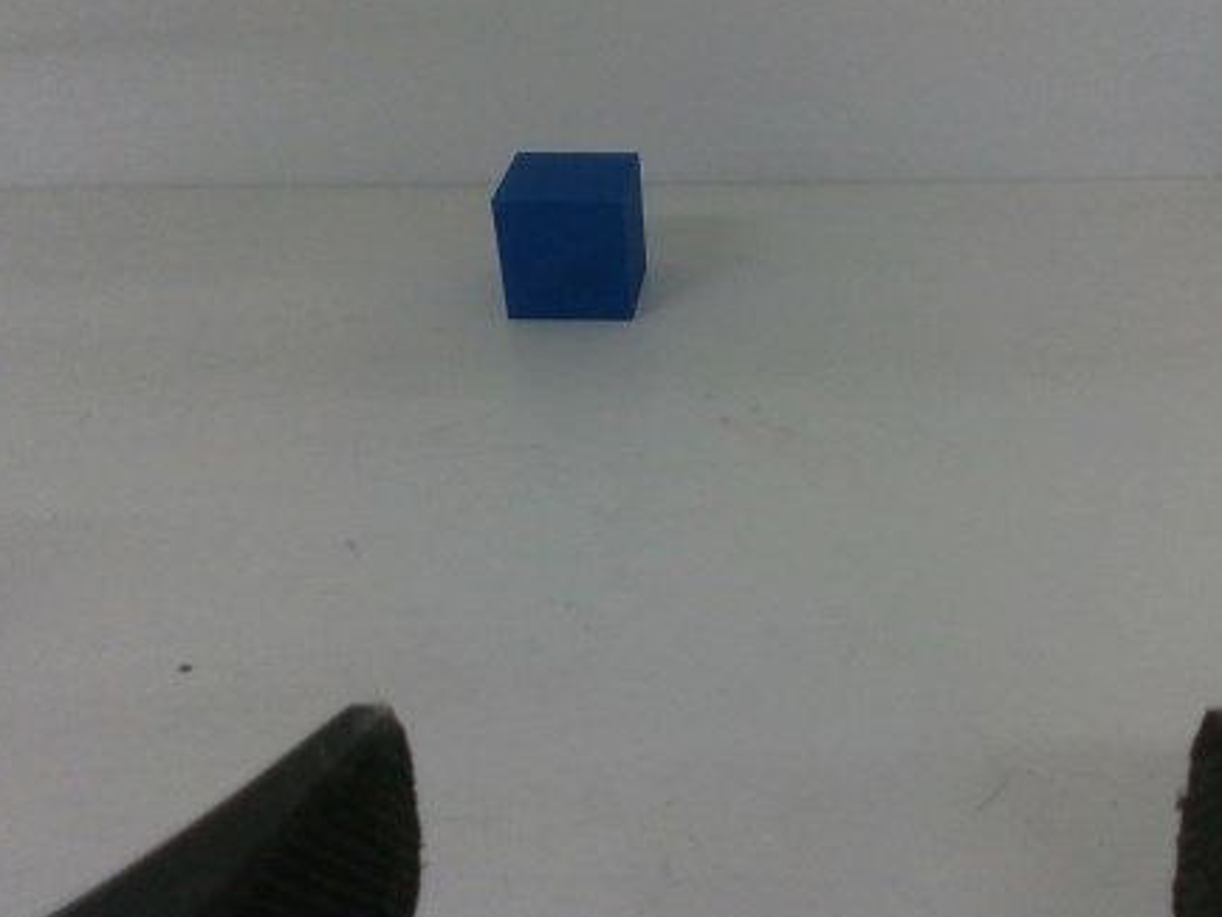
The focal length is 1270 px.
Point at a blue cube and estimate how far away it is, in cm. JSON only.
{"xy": [571, 235], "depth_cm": 49.8}
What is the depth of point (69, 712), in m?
0.340
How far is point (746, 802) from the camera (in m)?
0.309
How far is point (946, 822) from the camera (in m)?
0.302
